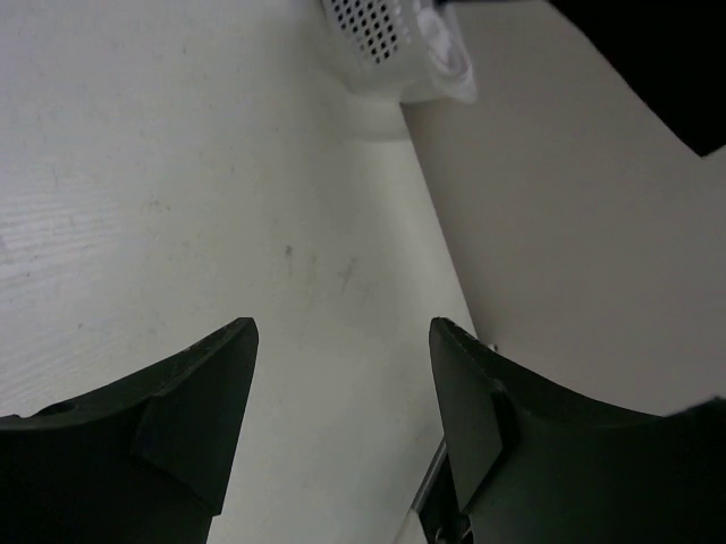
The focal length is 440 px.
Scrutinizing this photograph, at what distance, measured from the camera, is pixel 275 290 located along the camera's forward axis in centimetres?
33.0

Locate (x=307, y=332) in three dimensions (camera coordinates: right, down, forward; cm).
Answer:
(-3.7, 4.3, 35.2)

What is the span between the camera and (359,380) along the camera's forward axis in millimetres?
398

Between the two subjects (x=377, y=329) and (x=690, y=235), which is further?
(x=690, y=235)

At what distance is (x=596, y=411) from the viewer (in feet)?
0.221

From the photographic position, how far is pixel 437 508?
452mm

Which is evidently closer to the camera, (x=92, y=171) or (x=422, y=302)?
(x=92, y=171)

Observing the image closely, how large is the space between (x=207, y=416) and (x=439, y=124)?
0.678 m

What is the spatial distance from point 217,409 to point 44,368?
13.0cm

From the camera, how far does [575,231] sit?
0.650 metres

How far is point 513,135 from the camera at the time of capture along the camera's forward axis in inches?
25.78

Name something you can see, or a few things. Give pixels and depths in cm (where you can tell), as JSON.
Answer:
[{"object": "basket", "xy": [386, 47], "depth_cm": 48.0}, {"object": "black garment", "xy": [658, 58]}]

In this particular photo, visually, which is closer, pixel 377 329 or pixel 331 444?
pixel 331 444

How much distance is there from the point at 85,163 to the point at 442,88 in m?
0.387

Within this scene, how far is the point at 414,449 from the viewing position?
0.454 m

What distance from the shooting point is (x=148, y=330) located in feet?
0.774

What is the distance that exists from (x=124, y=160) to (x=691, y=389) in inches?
29.46

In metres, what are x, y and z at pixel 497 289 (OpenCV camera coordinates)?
(0.236, 0.019, 0.730)
